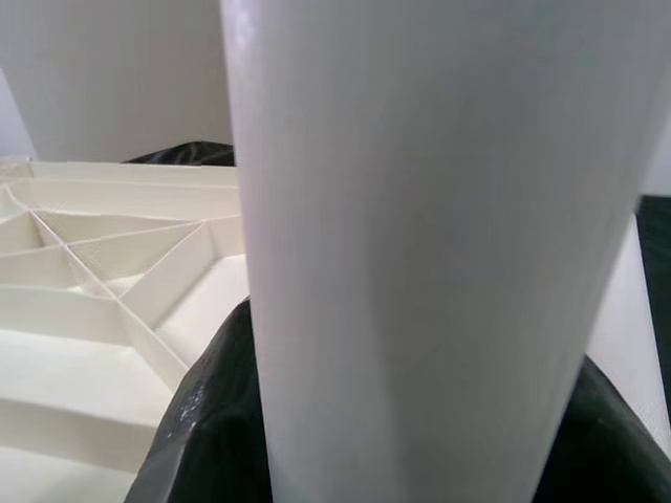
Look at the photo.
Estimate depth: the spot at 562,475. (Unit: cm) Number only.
6.2
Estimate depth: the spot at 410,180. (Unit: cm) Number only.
4.5
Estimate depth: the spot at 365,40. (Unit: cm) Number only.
4.2
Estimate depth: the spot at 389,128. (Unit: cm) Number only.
4.4
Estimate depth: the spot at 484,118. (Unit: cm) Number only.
4.3
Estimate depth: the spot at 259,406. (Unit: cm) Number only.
6.0
